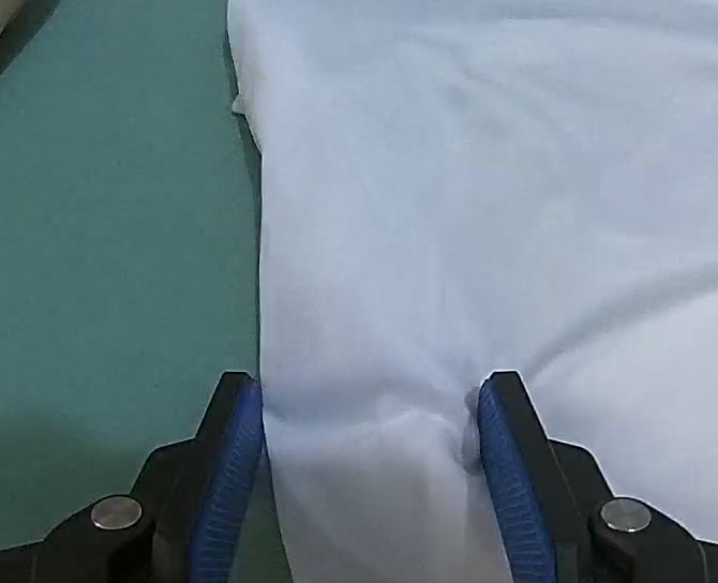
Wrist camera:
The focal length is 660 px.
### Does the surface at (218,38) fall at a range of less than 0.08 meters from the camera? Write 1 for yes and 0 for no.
0

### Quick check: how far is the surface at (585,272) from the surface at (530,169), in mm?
Around 26 millimeters.

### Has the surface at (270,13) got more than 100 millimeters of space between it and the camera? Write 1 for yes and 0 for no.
1

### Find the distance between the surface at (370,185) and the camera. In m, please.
Around 0.136 meters.

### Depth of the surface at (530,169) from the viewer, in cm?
Around 14.0 centimeters.

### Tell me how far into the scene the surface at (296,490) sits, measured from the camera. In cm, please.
Around 11.7 centimeters.

